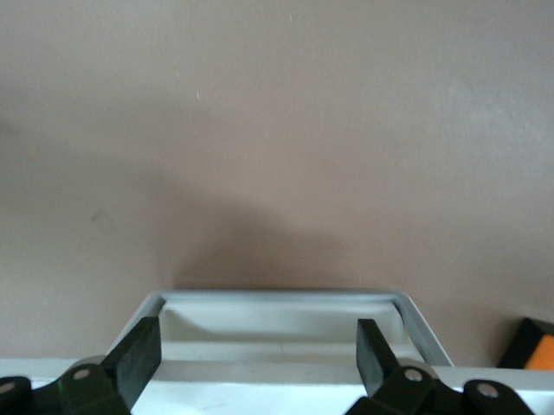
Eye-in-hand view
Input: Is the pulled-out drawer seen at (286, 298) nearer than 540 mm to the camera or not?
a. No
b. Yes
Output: b
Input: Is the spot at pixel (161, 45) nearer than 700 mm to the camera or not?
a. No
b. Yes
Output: b
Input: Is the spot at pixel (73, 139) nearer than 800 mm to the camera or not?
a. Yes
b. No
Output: a
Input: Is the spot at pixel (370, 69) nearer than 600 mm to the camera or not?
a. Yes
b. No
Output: a
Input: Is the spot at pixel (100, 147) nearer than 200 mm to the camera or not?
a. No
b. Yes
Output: a
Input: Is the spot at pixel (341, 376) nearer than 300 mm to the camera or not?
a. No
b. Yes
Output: b
